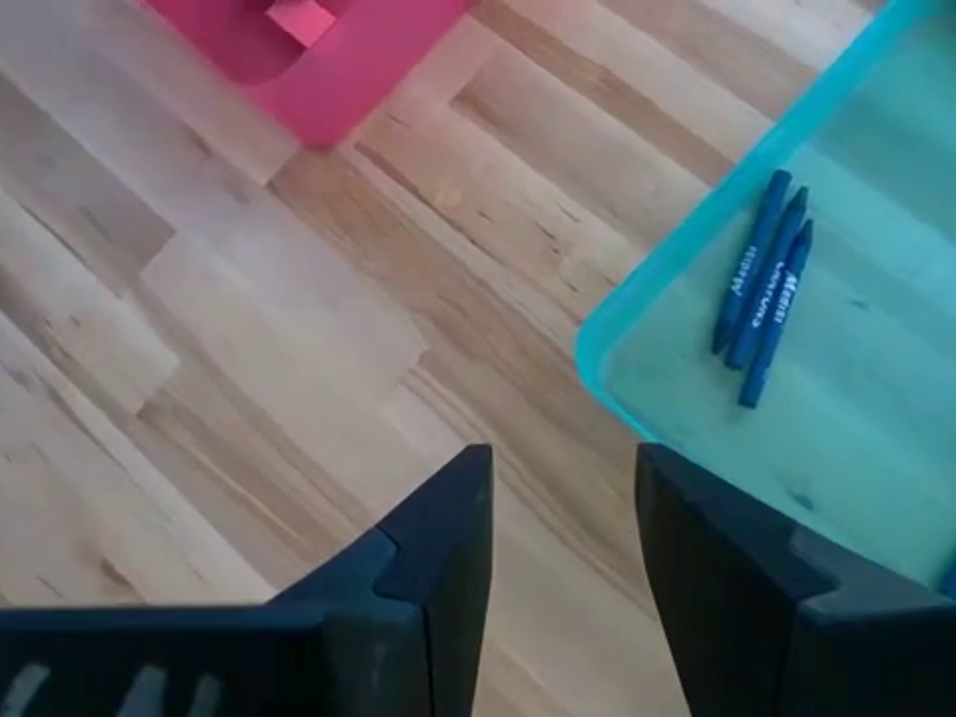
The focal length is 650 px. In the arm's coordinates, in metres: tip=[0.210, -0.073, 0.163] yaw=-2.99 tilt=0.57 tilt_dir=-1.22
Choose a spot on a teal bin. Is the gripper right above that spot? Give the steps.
Teal bin: at (646, 349)
Going straight down, the gripper lands at: (588, 481)
Offset right in the picture ~ 0.027 m
Offset up in the picture ~ 0.058 m
Picture right, in the arm's axes = (cos(yaw), sin(yaw)) = (cos(-2.99), sin(-2.99)) = (-0.989, -0.151)
Picture up, in the arm's axes = (-sin(yaw), cos(yaw)) = (0.151, -0.989)
Move = offset right * picture right + offset up * picture up = 0.027 * (-0.989, -0.151) + 0.058 * (0.151, -0.989) = (-0.018, -0.061) m
Goal = tip + move = (0.210, -0.073) + (-0.018, -0.061) = (0.192, -0.134) m
Length of the move = sqrt((-0.018)**2 + (-0.061)**2) = 0.064 m
Lined up (within 0.02 m)? 0.064 >= 0.02, so no
